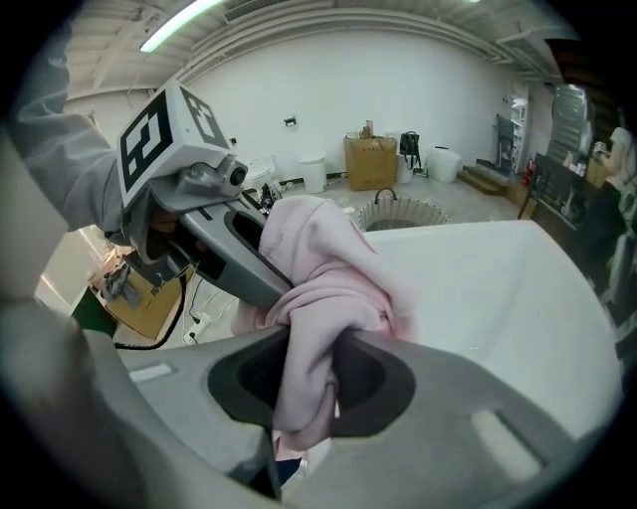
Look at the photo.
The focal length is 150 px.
Operator: Give me the range from the camera to point (x=297, y=163).
Robot: 2.45m
Operator: what is distance of point (x=240, y=118) to the camera
Robot: 1.90m
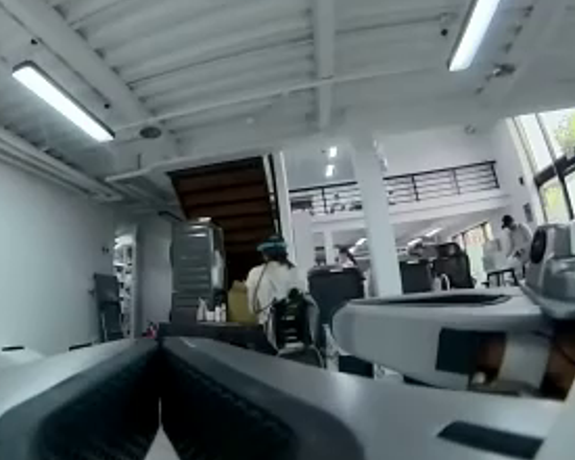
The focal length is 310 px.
Operator: Give me the range from the camera to point (x=1, y=281).
Robot: 2.25m
Operator: what is distance of point (x=88, y=304) to the camera
Robot: 3.76m
